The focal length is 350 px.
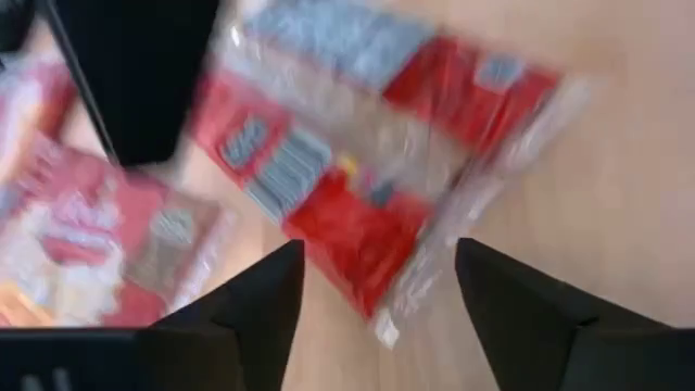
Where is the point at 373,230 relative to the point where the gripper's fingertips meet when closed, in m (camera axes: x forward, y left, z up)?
(0.011, 0.002, 0.008)

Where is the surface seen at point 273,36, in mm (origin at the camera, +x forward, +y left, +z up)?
(169, 37, 78)

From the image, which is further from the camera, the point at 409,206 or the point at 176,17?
the point at 409,206

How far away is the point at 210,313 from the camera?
6.4 cm

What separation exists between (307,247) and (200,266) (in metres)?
0.054

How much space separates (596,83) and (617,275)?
0.203ft

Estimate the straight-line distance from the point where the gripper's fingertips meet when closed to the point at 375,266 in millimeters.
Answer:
9

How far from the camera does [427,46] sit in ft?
0.465

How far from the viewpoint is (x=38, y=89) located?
25.5 centimetres

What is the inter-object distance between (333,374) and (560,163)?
98 millimetres

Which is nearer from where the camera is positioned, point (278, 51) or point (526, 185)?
point (526, 185)

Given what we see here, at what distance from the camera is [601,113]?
0.109 metres

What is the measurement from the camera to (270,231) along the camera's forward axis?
14.3 centimetres

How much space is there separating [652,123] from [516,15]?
6.3cm

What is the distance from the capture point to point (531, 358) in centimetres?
7.1

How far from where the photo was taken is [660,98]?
0.104 meters

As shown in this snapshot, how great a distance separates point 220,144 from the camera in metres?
0.153

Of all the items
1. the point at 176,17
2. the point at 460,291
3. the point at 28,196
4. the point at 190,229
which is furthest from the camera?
the point at 28,196

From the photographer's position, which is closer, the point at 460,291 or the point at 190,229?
the point at 460,291

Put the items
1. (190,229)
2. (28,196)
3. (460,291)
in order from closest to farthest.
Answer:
(460,291) → (190,229) → (28,196)

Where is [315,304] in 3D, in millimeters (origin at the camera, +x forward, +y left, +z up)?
(124, 12, -37)

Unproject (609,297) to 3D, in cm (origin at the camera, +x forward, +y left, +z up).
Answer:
(9.2, -6.9, -2.6)

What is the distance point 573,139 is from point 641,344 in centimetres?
8.0

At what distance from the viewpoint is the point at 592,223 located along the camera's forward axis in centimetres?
10.0

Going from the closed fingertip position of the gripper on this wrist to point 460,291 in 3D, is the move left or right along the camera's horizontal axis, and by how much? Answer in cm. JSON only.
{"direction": "right", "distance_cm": 2.4}

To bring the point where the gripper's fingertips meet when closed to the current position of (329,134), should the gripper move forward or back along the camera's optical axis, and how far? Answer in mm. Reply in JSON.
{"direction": "forward", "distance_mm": 29}
